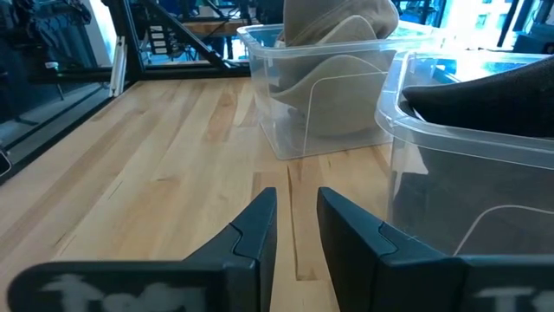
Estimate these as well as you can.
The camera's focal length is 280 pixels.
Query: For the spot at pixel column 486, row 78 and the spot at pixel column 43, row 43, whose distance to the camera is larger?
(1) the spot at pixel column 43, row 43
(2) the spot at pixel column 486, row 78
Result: 1
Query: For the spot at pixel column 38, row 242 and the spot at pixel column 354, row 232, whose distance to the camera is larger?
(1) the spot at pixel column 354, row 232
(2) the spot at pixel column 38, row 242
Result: 2
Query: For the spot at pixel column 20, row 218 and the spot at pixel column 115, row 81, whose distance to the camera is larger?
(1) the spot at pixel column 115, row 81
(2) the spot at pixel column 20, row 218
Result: 1
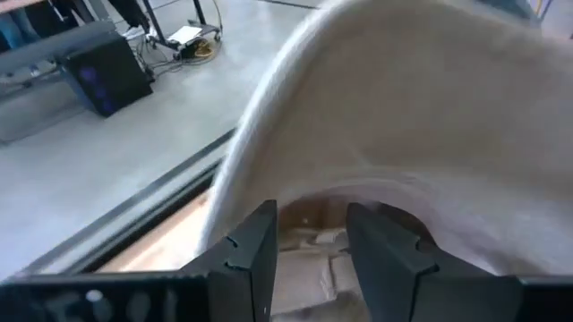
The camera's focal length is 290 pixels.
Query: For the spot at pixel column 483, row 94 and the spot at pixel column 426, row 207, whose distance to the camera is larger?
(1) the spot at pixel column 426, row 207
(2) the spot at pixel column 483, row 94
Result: 1
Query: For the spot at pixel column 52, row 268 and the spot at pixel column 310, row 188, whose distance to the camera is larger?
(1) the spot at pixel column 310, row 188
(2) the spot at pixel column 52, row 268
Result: 2
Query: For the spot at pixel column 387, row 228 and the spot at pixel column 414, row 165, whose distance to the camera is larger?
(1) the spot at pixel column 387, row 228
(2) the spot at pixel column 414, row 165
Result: 2
